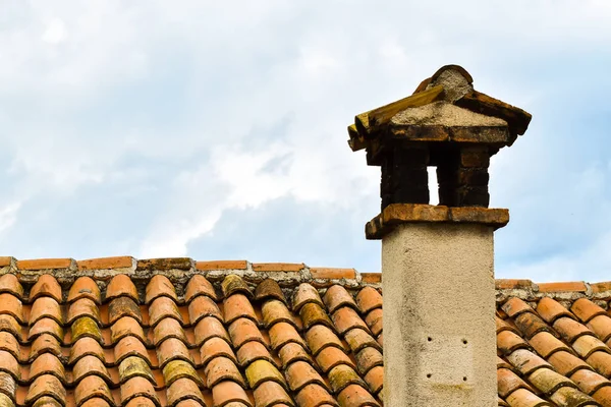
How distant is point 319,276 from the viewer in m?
15.2

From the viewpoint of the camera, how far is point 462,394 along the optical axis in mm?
10680

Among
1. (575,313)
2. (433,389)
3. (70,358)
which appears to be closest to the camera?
(433,389)

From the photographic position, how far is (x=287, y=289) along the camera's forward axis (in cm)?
1496

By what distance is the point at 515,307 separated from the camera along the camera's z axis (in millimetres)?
15641

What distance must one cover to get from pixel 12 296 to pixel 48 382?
2.14 m

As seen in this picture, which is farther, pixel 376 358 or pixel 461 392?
pixel 376 358

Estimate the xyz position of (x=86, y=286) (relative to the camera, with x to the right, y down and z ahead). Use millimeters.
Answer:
(-1585, 599, 14297)

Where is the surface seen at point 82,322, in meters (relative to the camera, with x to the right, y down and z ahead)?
(-1.50, 0.80, 13.35)

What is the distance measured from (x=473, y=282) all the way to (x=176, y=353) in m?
2.49

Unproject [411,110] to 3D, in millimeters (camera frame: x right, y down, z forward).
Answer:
(609, -534, 11336)

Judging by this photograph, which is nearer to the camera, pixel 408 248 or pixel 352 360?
pixel 408 248

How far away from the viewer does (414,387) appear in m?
10.6

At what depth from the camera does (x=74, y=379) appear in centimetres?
1216

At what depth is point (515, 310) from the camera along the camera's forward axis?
51.0ft

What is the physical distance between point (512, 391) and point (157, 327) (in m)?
2.45

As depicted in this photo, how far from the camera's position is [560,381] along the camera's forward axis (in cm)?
1323

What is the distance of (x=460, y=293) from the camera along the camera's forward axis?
10.9 meters

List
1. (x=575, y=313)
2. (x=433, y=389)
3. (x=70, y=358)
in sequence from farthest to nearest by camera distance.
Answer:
1. (x=575, y=313)
2. (x=70, y=358)
3. (x=433, y=389)

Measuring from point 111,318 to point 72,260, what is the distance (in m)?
1.24

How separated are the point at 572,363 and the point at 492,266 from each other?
304 cm

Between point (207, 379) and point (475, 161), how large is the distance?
2287mm
